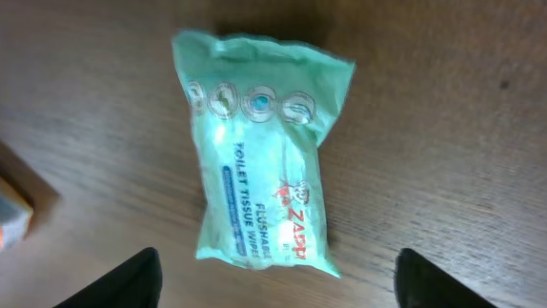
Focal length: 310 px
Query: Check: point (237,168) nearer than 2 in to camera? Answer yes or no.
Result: no
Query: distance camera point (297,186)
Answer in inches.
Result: about 4.8 in
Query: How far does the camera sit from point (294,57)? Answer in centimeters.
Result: about 11.8 cm
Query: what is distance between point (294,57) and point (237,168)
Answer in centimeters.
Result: about 4.8 cm
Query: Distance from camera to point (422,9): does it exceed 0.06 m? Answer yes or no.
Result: yes
